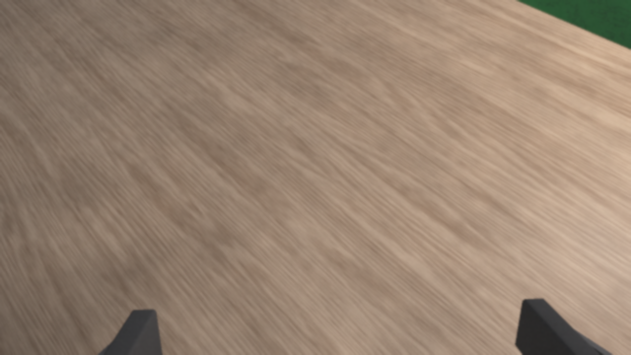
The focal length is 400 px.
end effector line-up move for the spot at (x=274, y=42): left by 3.7 centimetres and up by 8.2 centimetres
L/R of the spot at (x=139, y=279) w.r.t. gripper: left
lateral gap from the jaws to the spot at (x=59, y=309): left by 16.2 centimetres
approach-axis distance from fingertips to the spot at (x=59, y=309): 12.9 centimetres
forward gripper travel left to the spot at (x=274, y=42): 35.7 centimetres
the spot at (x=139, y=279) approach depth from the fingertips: 14.4 centimetres
